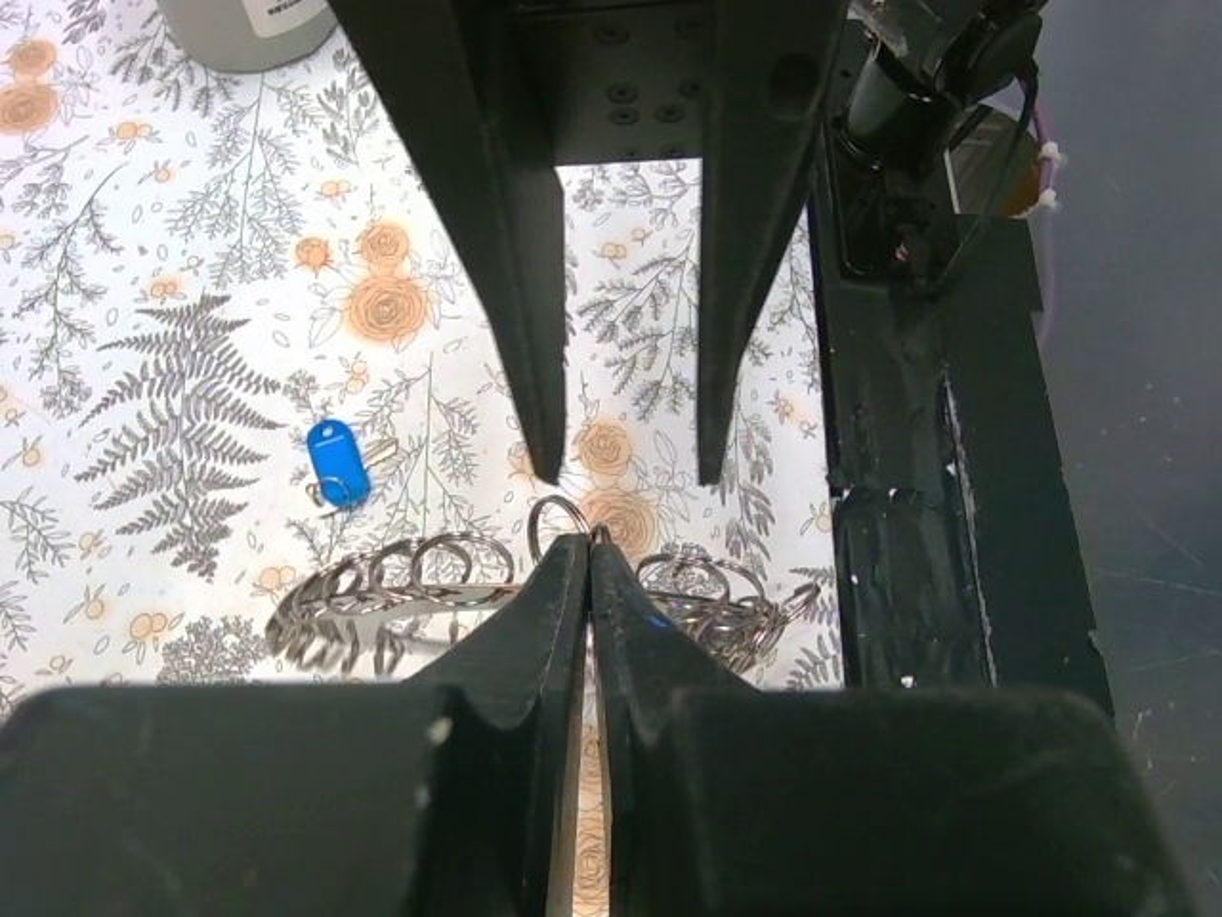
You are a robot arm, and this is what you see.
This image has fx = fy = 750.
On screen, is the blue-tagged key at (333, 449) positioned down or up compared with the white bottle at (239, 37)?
Down.
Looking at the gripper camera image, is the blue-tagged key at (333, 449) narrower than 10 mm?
No.
